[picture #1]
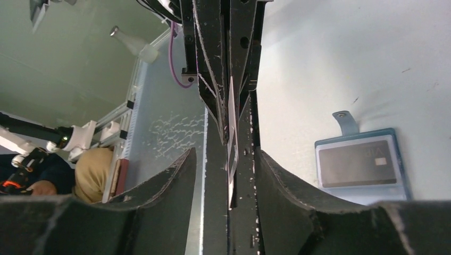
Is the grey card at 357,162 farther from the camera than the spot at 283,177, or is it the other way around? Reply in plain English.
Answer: It's the grey card at 357,162.
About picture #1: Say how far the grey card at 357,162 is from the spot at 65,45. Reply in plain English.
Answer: I get 129.1 centimetres.
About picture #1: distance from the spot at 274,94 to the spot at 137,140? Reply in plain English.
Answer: It comes to 48.7 centimetres.
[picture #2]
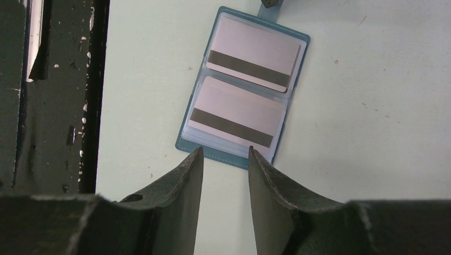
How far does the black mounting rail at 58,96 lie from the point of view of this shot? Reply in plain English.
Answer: Its depth is about 22.8 centimetres.
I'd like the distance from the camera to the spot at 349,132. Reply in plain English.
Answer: The camera is 25.5 centimetres from the spot at 349,132.
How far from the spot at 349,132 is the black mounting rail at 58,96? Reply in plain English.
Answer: They're about 30.9 centimetres apart.
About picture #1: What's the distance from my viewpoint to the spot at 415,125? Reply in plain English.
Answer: Its depth is about 28.1 centimetres.
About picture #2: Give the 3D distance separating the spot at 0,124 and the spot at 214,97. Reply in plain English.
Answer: Roughly 21.0 centimetres.
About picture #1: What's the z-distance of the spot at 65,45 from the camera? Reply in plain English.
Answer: Roughly 107.2 centimetres.
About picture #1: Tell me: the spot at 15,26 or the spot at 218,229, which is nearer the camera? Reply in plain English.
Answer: That's the spot at 218,229.
